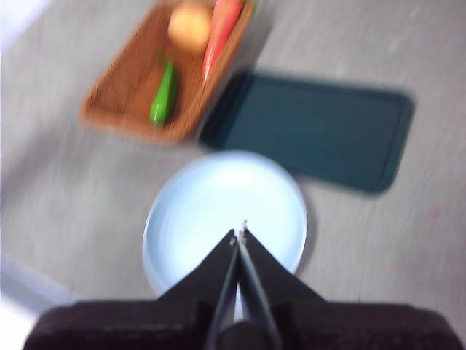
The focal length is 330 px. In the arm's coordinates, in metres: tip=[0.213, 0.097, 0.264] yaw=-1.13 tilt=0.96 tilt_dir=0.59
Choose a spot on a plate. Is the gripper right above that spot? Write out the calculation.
Plate: pixel (219, 205)
Going straight down, the gripper lands at: (286, 328)
Gap right in the image ≈ -0.076 m
Gap up in the image ≈ 0.149 m
Image right, in the arm's axes = (cos(yaw), sin(yaw)) = (cos(-1.13), sin(-1.13)) = (0.427, -0.904)
Image up, in the arm's axes = (-sin(yaw), cos(yaw)) = (0.904, 0.427)
Move = gap right × image right + gap up × image up = -0.076 × (0.427, -0.904) + 0.149 × (0.904, 0.427) = (0.102, 0.132) m
New position = tip + move = (0.213, 0.097) + (0.102, 0.132) = (0.315, 0.229) m
Length of the move = √(0.102² + 0.132²) = 0.167 m
Lined up (within 0.02 m)? 0.167 ≥ 0.02, so no
